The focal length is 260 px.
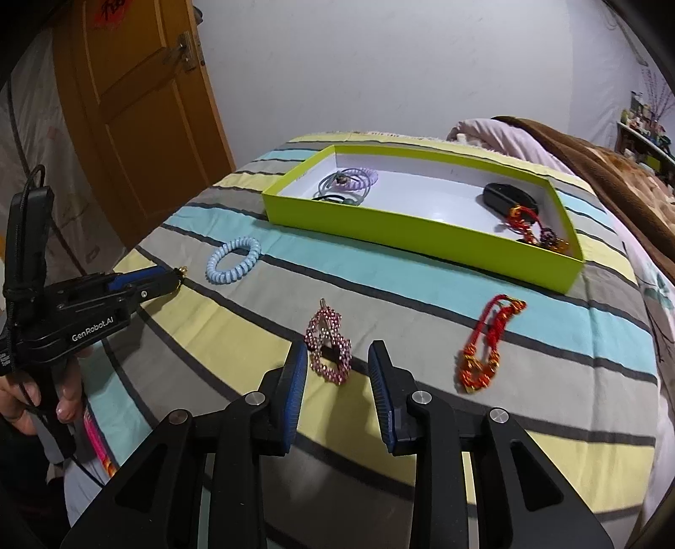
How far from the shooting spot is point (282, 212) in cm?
23.1

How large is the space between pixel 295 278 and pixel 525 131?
2.226ft

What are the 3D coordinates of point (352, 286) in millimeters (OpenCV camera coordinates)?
(12, 2, 180)

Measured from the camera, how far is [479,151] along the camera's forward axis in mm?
336

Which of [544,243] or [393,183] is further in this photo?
[393,183]

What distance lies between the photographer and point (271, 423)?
0.070m

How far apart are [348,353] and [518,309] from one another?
10.9 centimetres

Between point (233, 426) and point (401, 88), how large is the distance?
139.0 centimetres

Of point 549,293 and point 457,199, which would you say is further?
point 457,199

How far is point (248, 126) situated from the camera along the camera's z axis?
1141 millimetres

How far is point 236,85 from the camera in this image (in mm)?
964

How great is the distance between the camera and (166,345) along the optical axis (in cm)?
16.4

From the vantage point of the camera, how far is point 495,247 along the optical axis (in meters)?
0.152

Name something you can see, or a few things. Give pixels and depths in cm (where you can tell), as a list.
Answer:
- brown blanket (612,169)
- lime green tray (422,224): 17.0 cm
- pink rhinestone hair clip (329,344): 14.9 cm

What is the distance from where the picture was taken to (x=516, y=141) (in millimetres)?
424

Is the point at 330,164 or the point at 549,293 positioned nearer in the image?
the point at 549,293

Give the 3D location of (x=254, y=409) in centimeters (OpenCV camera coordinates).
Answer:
(-2.5, 3.9, 7.2)

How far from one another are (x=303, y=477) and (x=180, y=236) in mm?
286
